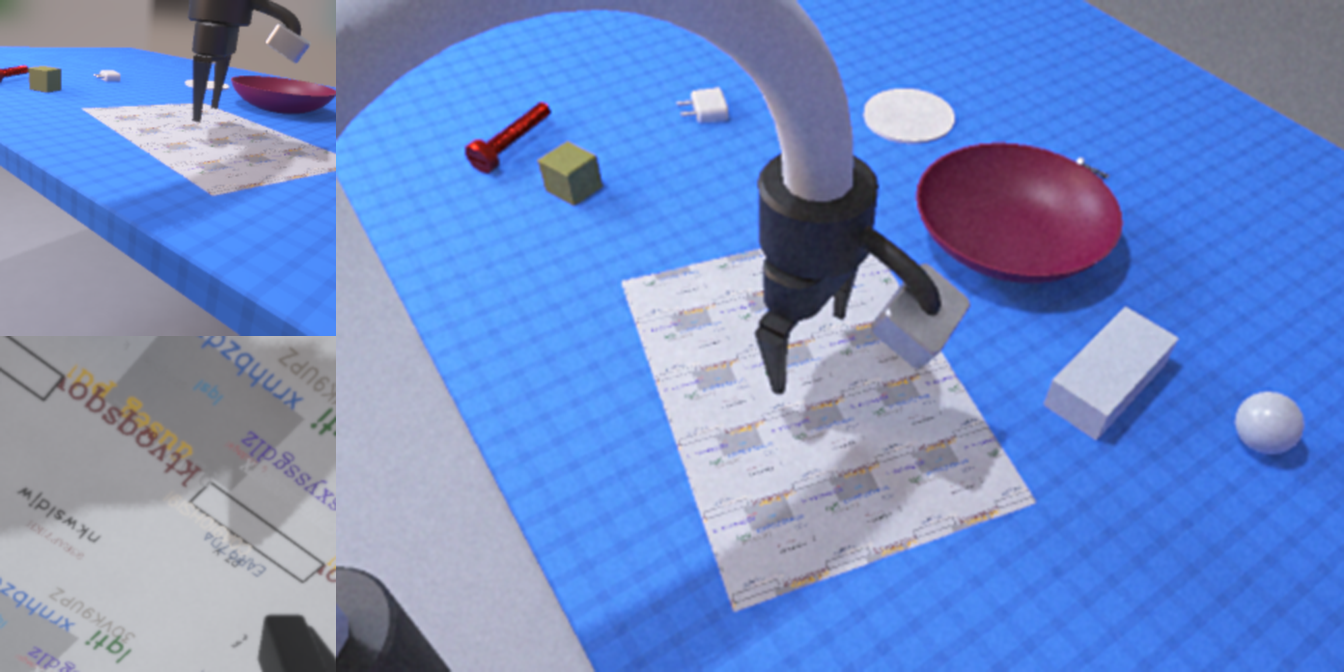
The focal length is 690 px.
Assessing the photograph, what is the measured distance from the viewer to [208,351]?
109 mm

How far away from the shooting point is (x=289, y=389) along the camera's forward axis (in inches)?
4.50

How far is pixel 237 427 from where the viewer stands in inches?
4.61

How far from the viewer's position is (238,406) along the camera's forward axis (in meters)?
0.115

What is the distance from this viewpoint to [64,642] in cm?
13.9

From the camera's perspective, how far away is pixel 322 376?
114mm
